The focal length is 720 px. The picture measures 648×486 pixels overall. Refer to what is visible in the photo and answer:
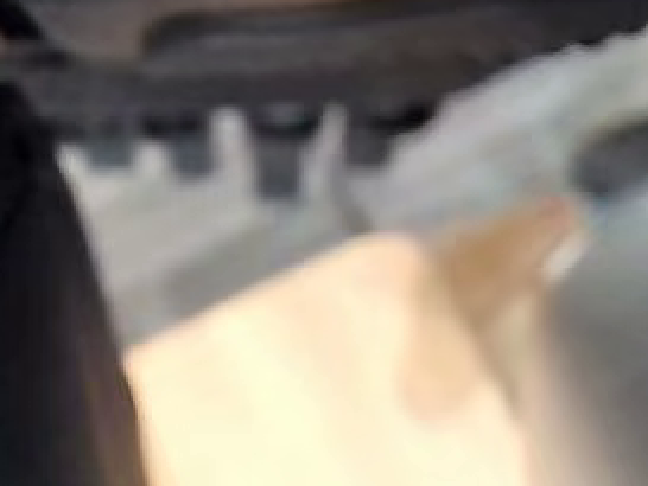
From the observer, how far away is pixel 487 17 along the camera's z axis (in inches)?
2.61

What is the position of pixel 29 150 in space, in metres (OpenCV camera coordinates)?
(-0.027, -0.009, 0.063)

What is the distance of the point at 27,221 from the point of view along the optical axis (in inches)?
2.38

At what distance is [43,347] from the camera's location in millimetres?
62

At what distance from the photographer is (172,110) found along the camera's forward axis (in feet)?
0.253

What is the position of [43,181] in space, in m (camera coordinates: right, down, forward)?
(-0.026, -0.006, 0.064)

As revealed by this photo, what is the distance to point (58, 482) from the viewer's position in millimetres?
63

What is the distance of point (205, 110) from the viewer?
7.8 centimetres

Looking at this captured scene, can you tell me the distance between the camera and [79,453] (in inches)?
2.60

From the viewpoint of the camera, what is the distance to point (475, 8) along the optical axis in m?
0.065

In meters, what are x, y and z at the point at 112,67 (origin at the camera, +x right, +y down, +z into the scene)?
(-0.020, -0.017, 0.067)

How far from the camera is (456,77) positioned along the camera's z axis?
7.7cm
